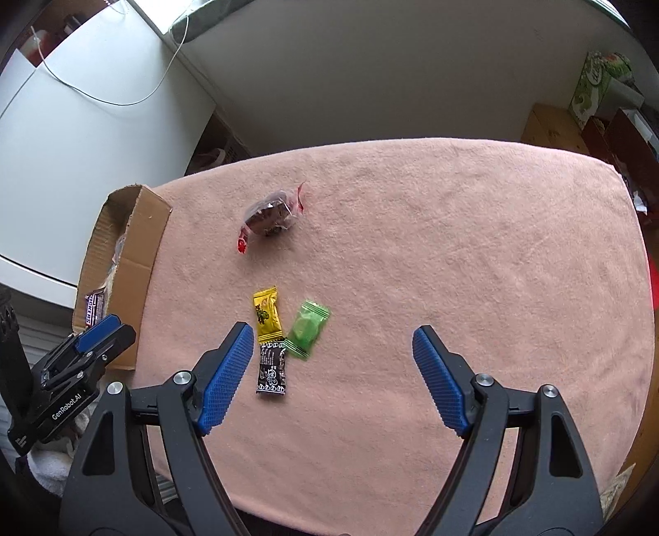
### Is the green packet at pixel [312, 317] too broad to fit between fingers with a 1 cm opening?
yep

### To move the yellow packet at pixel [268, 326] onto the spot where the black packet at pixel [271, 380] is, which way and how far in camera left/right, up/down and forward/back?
0.3 cm right, then 4.4 cm down, then 1.6 cm back

